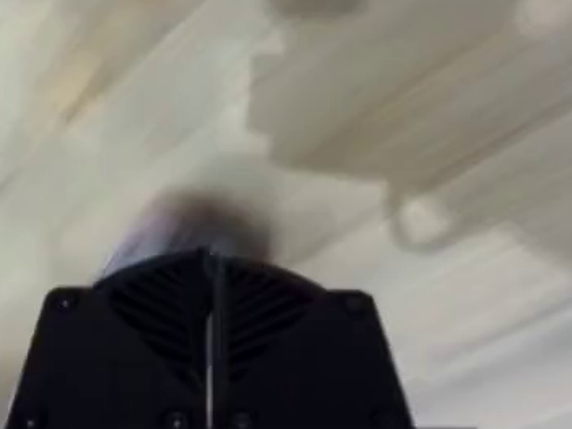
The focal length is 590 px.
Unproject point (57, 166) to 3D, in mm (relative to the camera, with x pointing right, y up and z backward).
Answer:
(-132, 28, -330)

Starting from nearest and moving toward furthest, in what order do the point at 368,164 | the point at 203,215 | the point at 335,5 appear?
the point at 335,5
the point at 368,164
the point at 203,215

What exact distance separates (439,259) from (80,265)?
20.9 centimetres

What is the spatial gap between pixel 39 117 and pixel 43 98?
1.2 centimetres

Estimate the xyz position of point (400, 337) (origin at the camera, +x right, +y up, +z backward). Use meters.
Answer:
(0.061, -0.067, -0.337)

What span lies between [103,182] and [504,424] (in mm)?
262

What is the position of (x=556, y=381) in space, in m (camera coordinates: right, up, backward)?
(0.139, -0.087, -0.332)

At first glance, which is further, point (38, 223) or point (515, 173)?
point (38, 223)

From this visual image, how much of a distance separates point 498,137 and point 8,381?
361mm

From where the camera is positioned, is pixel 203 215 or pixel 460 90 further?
pixel 203 215

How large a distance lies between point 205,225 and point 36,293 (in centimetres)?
13.5

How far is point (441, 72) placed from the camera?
0.897ft

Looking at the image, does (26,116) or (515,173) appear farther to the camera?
(26,116)

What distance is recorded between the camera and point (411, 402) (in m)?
0.355

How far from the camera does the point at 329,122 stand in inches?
11.49

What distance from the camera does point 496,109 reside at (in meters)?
0.277

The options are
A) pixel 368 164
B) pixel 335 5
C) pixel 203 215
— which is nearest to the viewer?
pixel 335 5

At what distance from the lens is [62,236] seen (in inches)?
13.77

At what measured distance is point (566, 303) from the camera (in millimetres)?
311

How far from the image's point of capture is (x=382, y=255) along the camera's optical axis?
318 mm

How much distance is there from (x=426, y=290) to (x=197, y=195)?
0.427 ft

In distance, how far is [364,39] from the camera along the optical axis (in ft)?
0.895

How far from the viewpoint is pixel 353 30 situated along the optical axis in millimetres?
272
